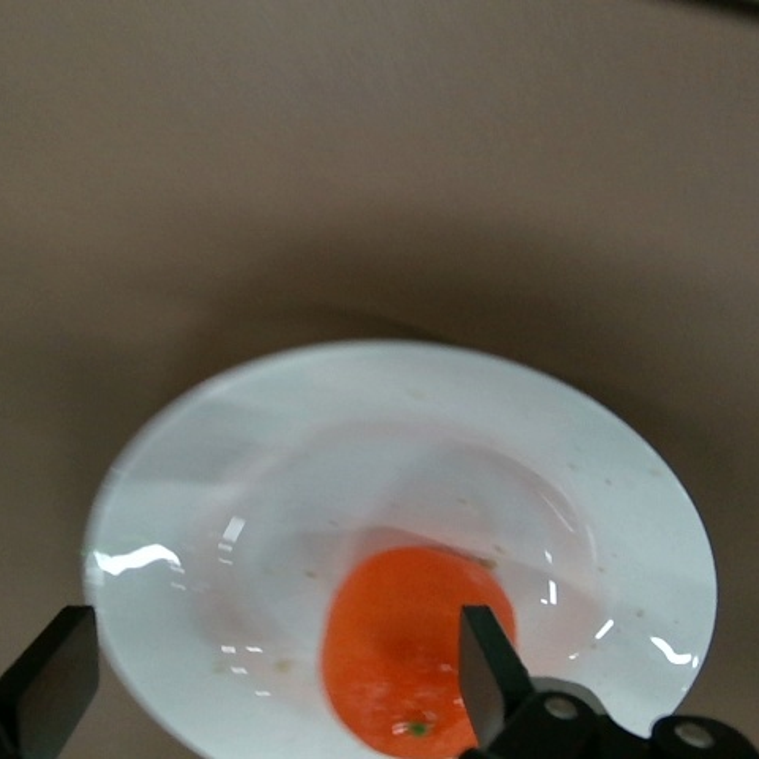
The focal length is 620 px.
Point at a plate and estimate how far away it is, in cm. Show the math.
Pixel: (280, 473)
Edge pixels: (84, 550), (710, 550)
Apparent size = 710 − 84 = 626 px
Actual size ≈ 21.8 cm
Distance = focal length × actual size / apparent size = 620 × 21.8 / 626 = 21.6 cm
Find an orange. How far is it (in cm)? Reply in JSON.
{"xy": [408, 649], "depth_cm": 21.4}
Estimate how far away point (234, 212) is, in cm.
19.6
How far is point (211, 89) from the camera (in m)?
0.18
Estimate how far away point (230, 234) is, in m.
0.20
